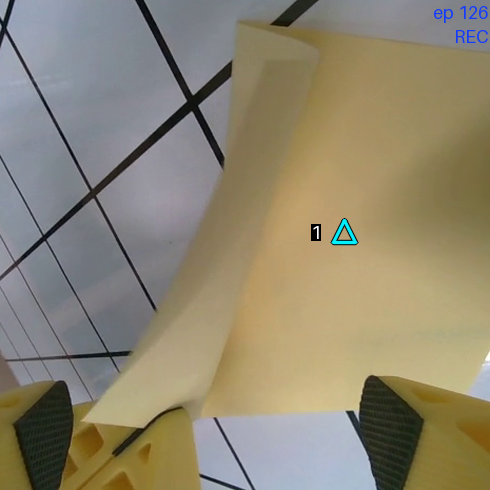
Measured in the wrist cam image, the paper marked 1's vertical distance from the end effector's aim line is 19 millimetres up.
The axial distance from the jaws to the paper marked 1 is 50 millimetres.
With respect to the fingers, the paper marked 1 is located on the right.
